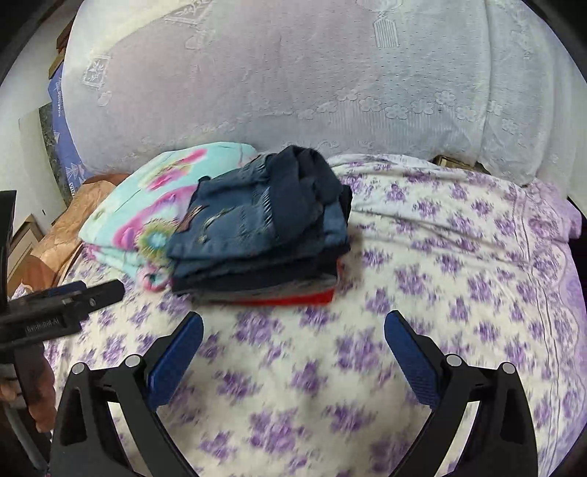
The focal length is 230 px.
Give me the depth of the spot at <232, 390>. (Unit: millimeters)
266 mm from the camera.

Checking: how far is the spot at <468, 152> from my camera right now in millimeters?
Somewhere near 375 mm.

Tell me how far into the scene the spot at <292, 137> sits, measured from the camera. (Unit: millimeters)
I'd estimate 530 mm.

